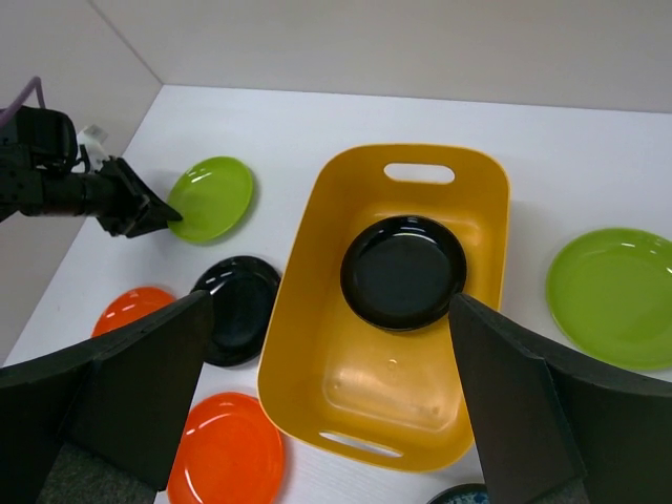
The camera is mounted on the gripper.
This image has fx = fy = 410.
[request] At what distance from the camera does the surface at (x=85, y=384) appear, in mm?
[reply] ~78 millimetres.
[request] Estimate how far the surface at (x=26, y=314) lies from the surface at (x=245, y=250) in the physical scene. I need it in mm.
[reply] ~390 millimetres.
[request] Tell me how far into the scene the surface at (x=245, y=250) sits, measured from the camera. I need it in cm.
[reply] ~59.1 centimetres.
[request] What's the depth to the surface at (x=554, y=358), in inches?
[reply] ~3.4 inches.
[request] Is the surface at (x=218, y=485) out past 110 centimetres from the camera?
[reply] No.
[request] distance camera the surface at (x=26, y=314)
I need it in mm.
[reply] ~657 millimetres.
